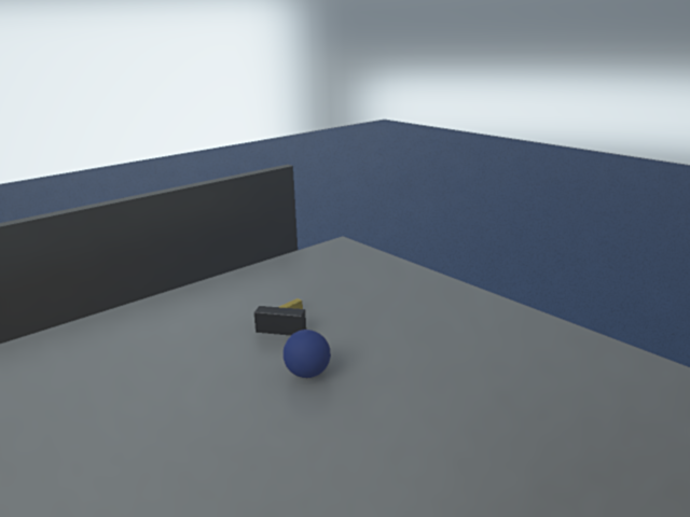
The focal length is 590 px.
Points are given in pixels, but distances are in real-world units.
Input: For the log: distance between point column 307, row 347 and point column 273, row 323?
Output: 134 millimeters
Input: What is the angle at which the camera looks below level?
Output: 22°
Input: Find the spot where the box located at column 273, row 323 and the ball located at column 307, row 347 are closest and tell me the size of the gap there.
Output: 63 millimeters
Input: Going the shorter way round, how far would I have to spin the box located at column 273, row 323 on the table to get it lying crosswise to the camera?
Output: 12°
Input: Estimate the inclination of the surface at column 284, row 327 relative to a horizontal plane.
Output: 90°
